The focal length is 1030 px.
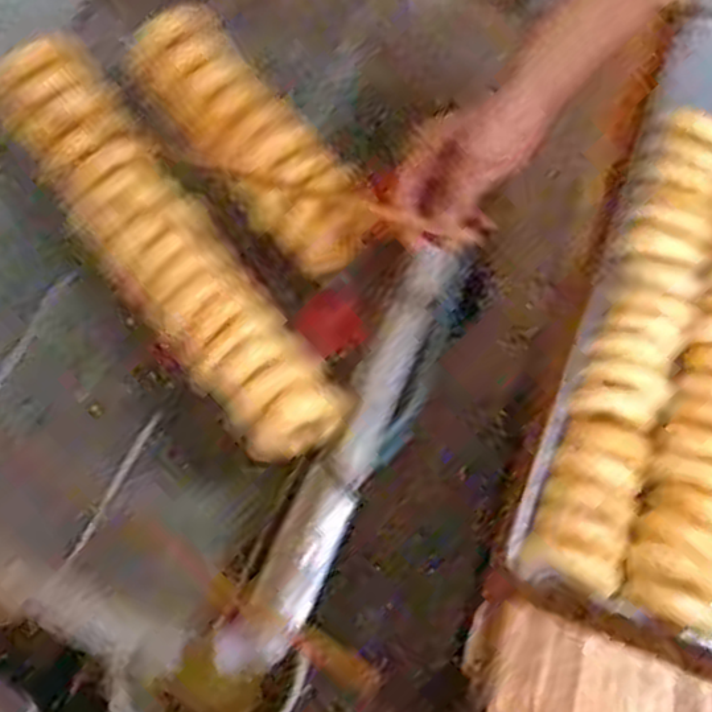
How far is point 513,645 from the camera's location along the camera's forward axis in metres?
0.782

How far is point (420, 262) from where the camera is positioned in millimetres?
846

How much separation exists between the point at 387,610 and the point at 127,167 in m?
0.426

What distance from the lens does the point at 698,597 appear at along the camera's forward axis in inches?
30.14

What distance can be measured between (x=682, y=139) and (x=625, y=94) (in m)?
0.075

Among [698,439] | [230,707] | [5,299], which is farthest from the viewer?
[5,299]

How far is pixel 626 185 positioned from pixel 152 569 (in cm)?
51.9

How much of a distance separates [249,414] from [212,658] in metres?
0.184

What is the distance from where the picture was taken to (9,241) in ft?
3.202

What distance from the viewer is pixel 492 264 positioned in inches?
33.99

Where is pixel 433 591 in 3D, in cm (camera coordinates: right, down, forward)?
(5.9, 17.7, 78.3)

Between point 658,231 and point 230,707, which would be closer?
point 230,707

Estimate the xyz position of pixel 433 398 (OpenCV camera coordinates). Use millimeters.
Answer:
(62, 34, 823)

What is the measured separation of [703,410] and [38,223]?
24.54 inches

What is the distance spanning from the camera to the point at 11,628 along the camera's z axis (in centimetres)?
75.8

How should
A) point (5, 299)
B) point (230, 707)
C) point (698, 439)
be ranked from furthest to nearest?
point (5, 299)
point (698, 439)
point (230, 707)

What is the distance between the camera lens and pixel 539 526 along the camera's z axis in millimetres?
794

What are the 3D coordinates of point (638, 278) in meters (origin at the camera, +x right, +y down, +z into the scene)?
(0.243, -0.067, 0.876)

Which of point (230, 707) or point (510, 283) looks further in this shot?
point (510, 283)

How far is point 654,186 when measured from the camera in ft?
2.990

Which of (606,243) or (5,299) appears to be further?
(5,299)

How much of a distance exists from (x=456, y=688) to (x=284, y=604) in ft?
0.463

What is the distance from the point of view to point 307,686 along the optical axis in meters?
0.753
